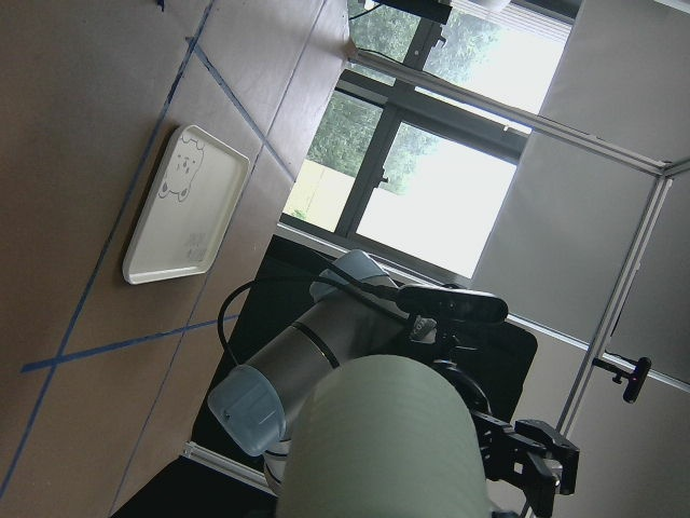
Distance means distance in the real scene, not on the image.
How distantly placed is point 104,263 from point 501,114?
3.583 ft

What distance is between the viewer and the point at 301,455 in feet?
0.476

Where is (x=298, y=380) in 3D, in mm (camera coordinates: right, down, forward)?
(-46, 116, 490)

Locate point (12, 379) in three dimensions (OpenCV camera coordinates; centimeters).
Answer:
(-33.1, 11.7, 49.6)

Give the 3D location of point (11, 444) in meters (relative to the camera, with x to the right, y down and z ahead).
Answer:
(-0.361, 0.197, 0.539)

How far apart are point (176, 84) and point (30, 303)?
285 mm

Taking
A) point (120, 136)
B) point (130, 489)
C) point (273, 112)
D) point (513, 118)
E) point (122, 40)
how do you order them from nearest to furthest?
point (122, 40) < point (120, 136) < point (273, 112) < point (130, 489) < point (513, 118)

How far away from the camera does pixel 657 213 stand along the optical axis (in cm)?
129.5

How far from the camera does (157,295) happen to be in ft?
2.513

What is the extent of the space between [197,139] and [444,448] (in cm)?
62.9

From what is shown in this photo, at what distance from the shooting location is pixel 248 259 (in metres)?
1.221

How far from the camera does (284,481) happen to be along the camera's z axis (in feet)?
0.481

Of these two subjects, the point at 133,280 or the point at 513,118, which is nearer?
the point at 133,280

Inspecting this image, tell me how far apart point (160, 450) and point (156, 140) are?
2.608 ft

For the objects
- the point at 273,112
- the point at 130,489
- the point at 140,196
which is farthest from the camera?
the point at 130,489

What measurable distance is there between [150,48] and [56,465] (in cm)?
54.3

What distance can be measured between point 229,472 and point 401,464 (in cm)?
138.4

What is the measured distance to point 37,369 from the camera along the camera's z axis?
0.531 m

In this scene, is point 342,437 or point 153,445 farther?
point 153,445

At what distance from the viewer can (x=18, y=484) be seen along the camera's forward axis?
58.3 cm

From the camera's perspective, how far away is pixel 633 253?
1299 millimetres

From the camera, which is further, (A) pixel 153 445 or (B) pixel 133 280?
(A) pixel 153 445

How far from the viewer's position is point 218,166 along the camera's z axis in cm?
79.5
